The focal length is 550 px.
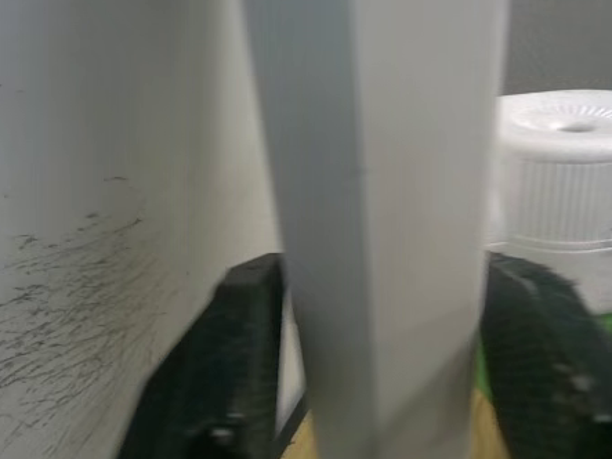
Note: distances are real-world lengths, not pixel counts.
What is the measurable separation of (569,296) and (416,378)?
0.025 m

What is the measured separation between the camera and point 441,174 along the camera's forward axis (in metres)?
0.068

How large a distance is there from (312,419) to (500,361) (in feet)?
0.107

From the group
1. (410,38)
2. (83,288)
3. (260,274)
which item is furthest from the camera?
(83,288)

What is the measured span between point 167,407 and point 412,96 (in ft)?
0.152

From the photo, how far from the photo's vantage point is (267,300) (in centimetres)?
7.9

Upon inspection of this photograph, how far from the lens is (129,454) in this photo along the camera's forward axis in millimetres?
62

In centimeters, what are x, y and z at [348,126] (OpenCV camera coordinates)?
(0.5, -1.2, 6.4)

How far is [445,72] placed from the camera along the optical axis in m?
0.063

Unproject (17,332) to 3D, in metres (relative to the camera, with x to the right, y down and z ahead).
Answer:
(-0.057, 0.020, 0.110)

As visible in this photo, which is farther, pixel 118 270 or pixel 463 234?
pixel 118 270

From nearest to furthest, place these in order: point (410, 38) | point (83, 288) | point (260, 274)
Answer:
point (410, 38)
point (260, 274)
point (83, 288)

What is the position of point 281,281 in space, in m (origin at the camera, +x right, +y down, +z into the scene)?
(-0.004, 0.008, 0.087)

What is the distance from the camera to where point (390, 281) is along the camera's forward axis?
2.89 inches

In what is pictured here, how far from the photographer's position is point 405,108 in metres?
0.063

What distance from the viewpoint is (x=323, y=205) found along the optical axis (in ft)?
0.229

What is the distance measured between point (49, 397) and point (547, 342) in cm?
10.6

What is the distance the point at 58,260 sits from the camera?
0.114 metres

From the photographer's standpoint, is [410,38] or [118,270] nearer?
[410,38]

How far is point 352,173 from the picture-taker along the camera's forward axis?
0.218 feet

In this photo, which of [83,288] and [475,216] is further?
[83,288]
